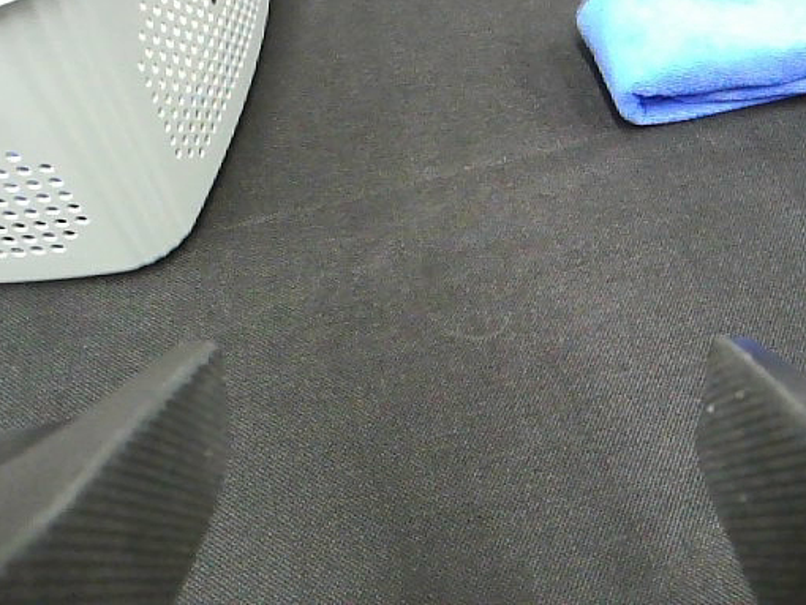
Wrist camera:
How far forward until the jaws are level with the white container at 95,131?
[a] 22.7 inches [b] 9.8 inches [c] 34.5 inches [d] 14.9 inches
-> b
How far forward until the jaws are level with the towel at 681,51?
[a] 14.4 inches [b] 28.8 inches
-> a
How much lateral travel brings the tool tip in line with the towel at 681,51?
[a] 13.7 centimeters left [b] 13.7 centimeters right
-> b
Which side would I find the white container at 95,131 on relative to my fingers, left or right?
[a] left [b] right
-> a
